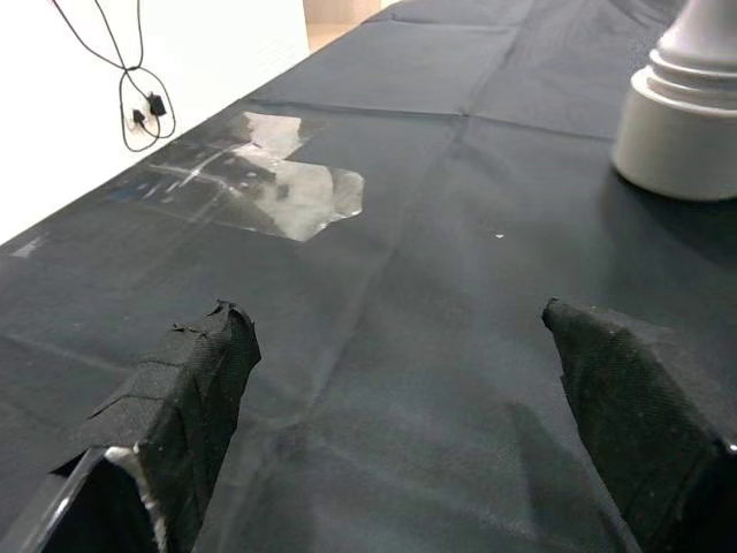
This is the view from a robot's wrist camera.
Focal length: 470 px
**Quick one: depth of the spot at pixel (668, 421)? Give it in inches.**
2.6 inches

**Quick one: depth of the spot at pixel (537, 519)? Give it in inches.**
4.5 inches

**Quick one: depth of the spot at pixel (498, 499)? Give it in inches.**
4.7 inches

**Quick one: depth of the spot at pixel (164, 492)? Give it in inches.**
2.6 inches

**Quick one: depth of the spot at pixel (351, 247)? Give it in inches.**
8.0 inches

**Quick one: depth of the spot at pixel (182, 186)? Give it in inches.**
9.9 inches

